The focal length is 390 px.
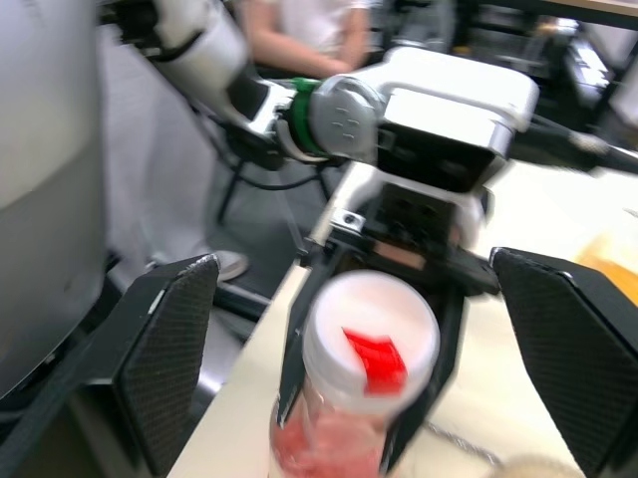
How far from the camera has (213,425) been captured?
0.843ft

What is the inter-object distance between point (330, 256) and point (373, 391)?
7.3 cm

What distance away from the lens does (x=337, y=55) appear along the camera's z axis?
1115 mm

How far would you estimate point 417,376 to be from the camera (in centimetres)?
10.4

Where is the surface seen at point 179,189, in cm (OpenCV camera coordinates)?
(-32.7, -11.2, 91.9)

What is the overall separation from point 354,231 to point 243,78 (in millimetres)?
216

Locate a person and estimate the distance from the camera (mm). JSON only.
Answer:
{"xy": [300, 26], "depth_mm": 1023}

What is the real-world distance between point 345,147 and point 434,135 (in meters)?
0.163

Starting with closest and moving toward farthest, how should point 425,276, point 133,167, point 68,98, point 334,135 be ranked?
1. point 425,276
2. point 68,98
3. point 334,135
4. point 133,167

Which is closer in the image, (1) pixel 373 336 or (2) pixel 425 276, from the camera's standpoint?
(1) pixel 373 336

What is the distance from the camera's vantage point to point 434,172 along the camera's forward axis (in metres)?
0.148

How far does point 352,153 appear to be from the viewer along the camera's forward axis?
0.293 m

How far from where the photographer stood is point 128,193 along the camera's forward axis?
0.826 metres

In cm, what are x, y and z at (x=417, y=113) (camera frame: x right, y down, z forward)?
(3.4, -4.3, 13.6)

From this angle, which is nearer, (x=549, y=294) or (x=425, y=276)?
(x=549, y=294)

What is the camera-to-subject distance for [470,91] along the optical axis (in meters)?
0.135

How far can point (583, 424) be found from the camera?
0.068m

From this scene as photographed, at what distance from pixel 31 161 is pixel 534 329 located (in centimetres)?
23.3
